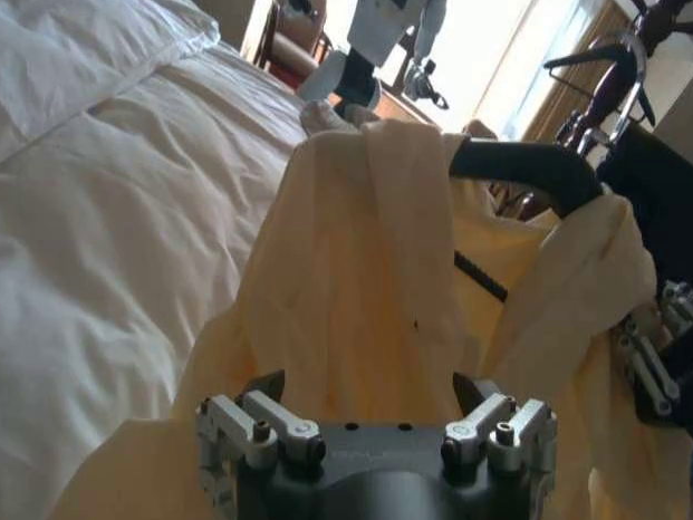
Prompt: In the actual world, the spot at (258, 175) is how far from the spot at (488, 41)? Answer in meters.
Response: 4.353m.

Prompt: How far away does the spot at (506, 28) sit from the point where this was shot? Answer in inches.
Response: 165.4in.

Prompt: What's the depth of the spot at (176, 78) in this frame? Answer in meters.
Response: 0.854m.

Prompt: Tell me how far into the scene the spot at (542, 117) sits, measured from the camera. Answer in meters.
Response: 4.559m.

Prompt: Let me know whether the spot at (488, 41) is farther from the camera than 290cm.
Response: Yes.

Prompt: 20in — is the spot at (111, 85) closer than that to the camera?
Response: No.

